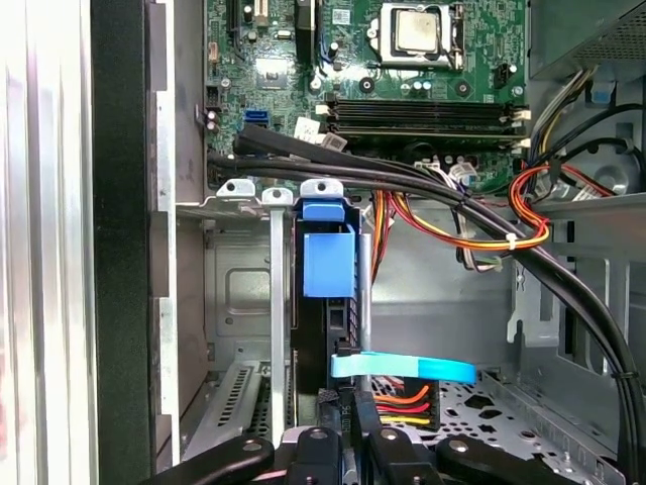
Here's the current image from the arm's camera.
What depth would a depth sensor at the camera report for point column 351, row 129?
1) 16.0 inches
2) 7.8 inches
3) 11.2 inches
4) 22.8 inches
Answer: 3
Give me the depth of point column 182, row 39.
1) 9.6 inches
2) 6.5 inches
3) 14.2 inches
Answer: 1
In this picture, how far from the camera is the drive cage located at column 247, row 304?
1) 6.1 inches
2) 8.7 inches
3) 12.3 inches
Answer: 3
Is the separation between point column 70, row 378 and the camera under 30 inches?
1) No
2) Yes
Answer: 2
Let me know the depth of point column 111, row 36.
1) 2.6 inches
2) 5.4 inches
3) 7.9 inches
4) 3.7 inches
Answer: 2
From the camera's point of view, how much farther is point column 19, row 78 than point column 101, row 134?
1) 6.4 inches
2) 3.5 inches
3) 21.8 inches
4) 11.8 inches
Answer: 1
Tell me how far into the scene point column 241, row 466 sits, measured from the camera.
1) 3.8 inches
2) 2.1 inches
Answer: 1
